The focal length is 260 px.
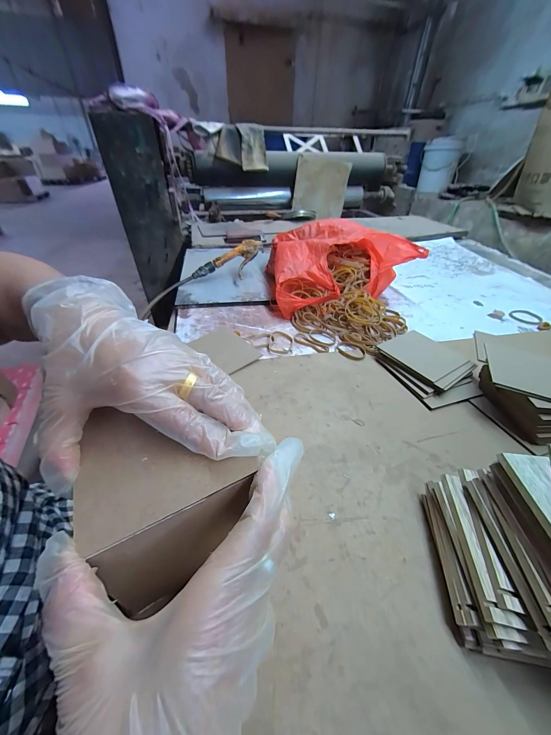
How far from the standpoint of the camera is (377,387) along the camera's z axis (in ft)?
1.32

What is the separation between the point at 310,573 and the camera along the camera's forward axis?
0.22 meters

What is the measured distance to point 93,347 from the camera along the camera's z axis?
0.17 meters

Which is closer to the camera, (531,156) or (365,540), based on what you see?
(365,540)

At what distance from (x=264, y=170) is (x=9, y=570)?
4.759 ft

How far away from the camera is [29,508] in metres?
0.22

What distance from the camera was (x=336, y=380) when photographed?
1.347 ft

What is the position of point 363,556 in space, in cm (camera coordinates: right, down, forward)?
(7.7, 16.5, 23.1)

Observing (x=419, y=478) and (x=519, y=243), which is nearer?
(x=419, y=478)

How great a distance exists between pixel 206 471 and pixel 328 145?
177.6 cm

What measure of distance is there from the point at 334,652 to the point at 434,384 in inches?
12.81

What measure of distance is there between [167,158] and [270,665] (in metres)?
1.45

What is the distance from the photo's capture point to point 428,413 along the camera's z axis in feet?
1.20

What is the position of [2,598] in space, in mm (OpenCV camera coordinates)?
(-192, 162, 186)

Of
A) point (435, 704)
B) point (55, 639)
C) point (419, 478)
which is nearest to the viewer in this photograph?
point (55, 639)

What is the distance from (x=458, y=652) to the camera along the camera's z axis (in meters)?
0.19

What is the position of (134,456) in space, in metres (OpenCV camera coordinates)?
(-0.093, 0.059, 0.175)

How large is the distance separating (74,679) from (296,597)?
0.514 feet

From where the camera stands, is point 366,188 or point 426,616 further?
point 366,188

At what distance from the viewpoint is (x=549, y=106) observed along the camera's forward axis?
51.57 inches

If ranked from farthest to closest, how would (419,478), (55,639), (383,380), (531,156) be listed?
1. (531,156)
2. (383,380)
3. (419,478)
4. (55,639)

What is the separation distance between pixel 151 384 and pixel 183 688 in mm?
136

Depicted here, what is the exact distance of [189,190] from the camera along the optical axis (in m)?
1.22
